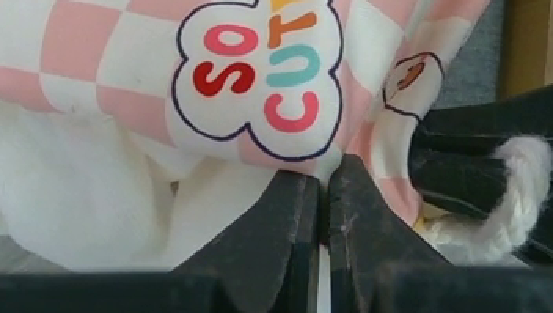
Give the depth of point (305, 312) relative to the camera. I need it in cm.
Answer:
8.9 cm.
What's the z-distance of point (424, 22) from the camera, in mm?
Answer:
170 mm.
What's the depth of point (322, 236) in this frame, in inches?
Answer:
4.2 in.
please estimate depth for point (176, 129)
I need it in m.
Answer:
0.131 m.
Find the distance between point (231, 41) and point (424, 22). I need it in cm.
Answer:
6.1 cm.
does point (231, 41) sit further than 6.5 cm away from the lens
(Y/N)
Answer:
Y.
